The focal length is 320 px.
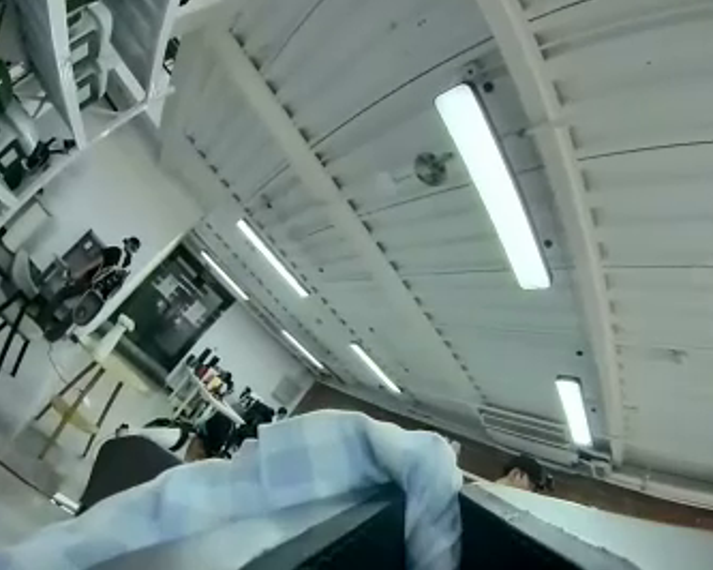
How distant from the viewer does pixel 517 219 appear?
1.573m

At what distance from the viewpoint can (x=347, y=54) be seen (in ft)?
6.625

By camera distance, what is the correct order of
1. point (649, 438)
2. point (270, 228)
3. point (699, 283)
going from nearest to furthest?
point (699, 283) → point (649, 438) → point (270, 228)

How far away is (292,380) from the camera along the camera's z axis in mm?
5917

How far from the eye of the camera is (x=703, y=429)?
1716mm

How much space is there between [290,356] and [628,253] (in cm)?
544.9

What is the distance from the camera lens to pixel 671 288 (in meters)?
1.441

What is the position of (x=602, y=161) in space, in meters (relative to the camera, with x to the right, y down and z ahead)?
(1.260, -0.717, 1.381)

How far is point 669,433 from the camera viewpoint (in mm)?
2074

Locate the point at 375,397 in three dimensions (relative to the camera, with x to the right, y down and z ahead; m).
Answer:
(0.318, 2.130, 5.905)

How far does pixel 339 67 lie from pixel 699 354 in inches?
130.92

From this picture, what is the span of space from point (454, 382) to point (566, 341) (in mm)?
2144

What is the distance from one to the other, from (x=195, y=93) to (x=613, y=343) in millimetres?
4786

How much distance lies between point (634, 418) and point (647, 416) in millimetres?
159

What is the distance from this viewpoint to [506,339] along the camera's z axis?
9.663ft

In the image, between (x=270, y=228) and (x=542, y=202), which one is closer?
(x=542, y=202)

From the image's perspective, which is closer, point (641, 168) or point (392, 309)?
point (641, 168)

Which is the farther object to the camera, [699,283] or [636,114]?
[699,283]

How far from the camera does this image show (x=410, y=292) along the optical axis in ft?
11.472

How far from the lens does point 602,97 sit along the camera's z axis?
119.6 cm

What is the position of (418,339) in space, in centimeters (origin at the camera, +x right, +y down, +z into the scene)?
(77.6, 69.0, 400.3)

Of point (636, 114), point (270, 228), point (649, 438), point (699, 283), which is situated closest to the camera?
point (636, 114)

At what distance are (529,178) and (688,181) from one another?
35.22 inches
